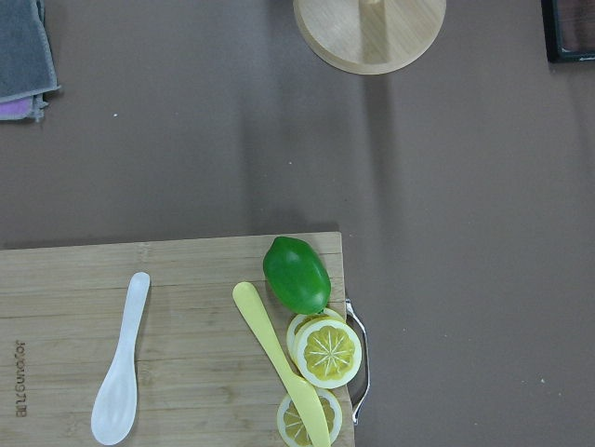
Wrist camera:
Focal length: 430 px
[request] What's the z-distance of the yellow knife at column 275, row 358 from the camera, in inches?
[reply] about 15.2 in
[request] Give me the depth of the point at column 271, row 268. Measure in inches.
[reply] about 14.2 in
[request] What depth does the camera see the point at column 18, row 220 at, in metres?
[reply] about 0.428 m
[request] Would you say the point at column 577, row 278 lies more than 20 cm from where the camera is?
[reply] yep
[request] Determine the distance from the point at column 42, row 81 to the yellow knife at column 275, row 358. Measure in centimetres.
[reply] about 35.7 cm
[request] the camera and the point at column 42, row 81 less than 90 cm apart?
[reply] yep
